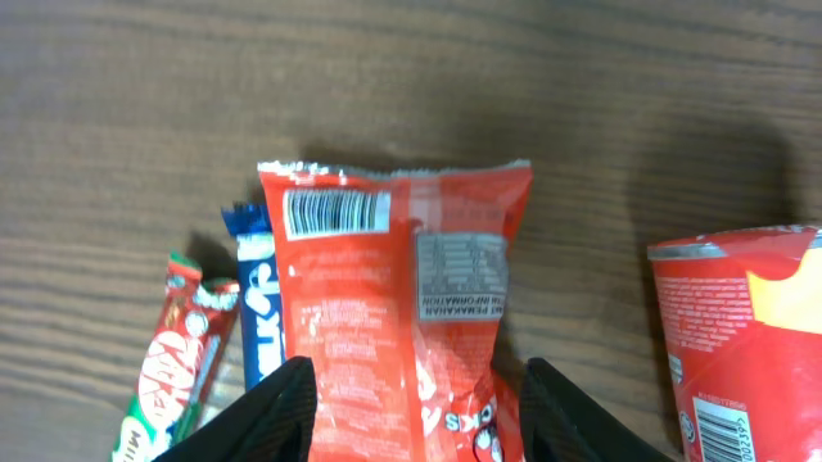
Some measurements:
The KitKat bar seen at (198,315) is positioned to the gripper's left.
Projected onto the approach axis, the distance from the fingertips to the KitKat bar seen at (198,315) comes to 0.080 m.
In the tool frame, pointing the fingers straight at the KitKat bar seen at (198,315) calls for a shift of 0.096 m to the left and 0.044 m down.
